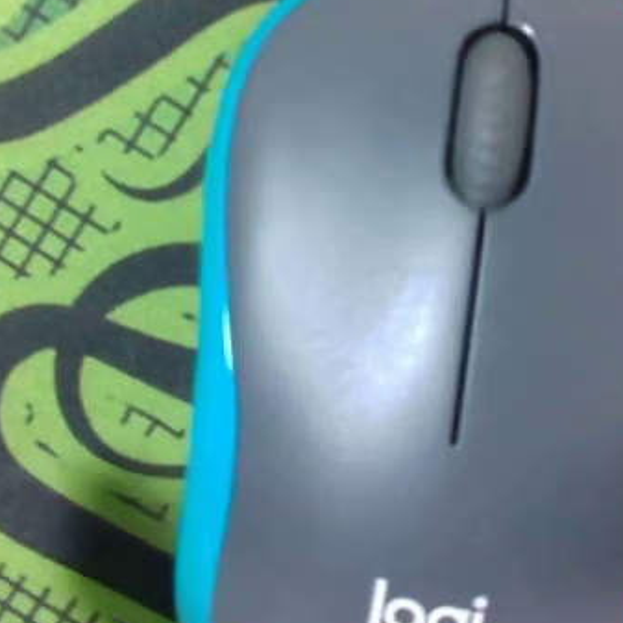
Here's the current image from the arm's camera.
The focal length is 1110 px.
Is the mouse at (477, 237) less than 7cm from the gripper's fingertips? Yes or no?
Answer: Yes
